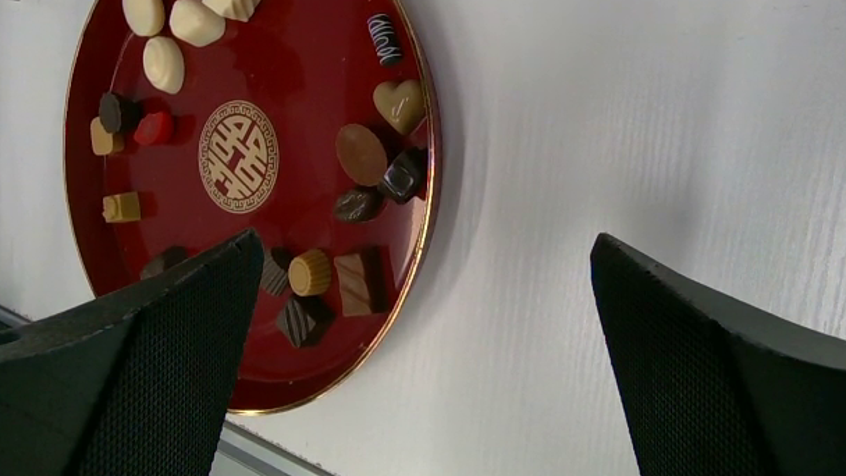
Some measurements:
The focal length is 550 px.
Would the right arm have the shorter reach to the gold emblem, if arms stood at the photo's left and right edges?
A) yes B) no
=> B
If the robot's leftward approach in the camera view was meant to end in line with the gold emblem, which error did it make, stopped short or overshot?
A) stopped short B) overshot
=> A
